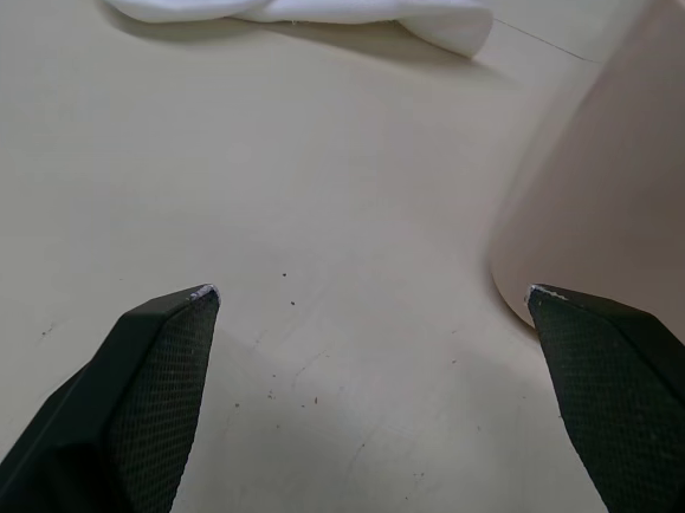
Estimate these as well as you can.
### What is the depth value of the surface at (x=360, y=251), in cm? No need to be exact.
16 centimeters

### Which of the two, the surface at (x=670, y=419) or the surface at (x=392, y=290), is further from the camera?
the surface at (x=392, y=290)

### camera to the surface at (x=616, y=368) distance pls
[cm] No need to be exact.
7 centimeters

### From the camera, how far is the surface at (x=320, y=388), in cm? No need to be exact.
13 centimeters

### Could you tell me how far apart the surface at (x=392, y=290) and the surface at (x=452, y=264) really are, in cm? No need to be exact.
3 centimeters

### At what distance from the camera does the surface at (x=452, y=264) appear, in cm? No need to be exact.
17 centimeters

### Find the distance between the surface at (x=323, y=219) and the camera. [cm] No need to be exact.
17 centimeters

